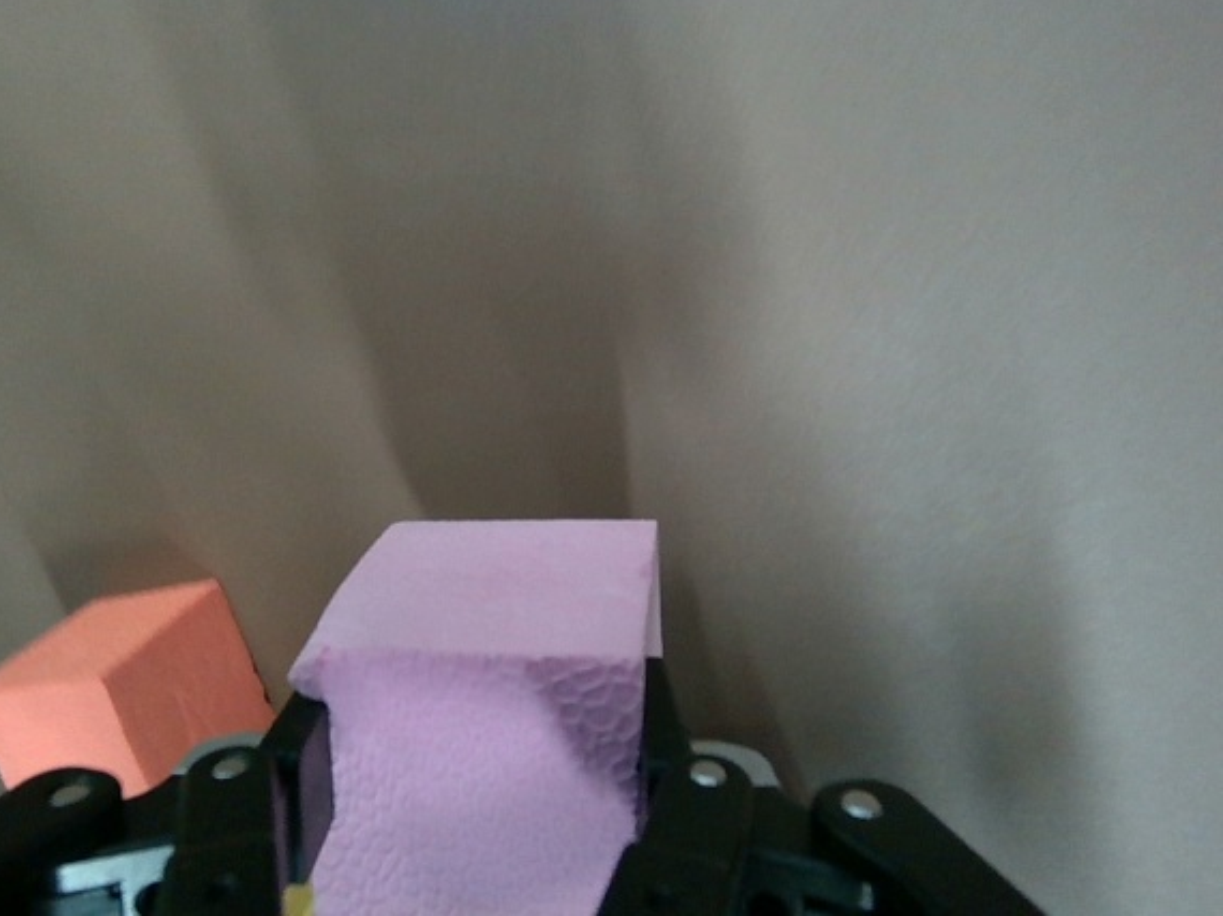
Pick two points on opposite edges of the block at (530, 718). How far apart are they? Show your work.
True size: about 5.2 cm
Endpoints: (331, 718), (640, 718)
Size in pixels = 640 - 331 = 309 px
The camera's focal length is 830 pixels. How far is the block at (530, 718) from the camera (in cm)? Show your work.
Distance = focal length * true size / size in pixels = 830 * 5.2 / 309 = 14.0 cm
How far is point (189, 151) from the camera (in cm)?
24.3
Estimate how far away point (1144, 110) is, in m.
0.185
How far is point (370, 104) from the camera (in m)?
0.226
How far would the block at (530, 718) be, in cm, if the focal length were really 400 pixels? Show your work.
Distance = focal length * true size / size in pixels = 400 * 5.2 / 309 = 6.7 cm
